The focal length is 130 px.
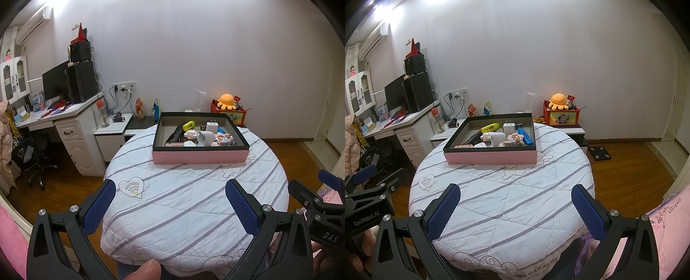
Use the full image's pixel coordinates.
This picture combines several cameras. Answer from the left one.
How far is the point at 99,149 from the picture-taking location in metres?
1.184

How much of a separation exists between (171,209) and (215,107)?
1.116 metres

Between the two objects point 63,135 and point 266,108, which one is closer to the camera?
point 63,135

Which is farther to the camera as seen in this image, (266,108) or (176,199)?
(266,108)

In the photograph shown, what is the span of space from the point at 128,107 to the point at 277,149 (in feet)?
6.887

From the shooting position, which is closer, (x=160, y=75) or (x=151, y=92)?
(x=160, y=75)

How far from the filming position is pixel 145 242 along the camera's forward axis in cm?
19.8

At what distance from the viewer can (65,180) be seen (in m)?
1.139

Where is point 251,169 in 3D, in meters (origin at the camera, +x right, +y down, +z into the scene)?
(0.243, 0.080, 0.336)

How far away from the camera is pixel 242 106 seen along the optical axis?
1325 millimetres

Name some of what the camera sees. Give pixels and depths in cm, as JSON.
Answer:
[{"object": "round quilted table", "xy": [182, 204], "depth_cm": 26.7}]

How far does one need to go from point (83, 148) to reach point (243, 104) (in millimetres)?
1715

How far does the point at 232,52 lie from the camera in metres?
1.004

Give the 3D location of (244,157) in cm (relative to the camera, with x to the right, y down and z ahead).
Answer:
(22.8, 4.8, 35.6)

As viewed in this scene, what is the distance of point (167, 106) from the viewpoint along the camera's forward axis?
53.54 inches

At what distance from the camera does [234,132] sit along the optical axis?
44.0 cm

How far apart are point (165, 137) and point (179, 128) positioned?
0.059 m

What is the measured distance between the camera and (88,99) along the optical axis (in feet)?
3.324
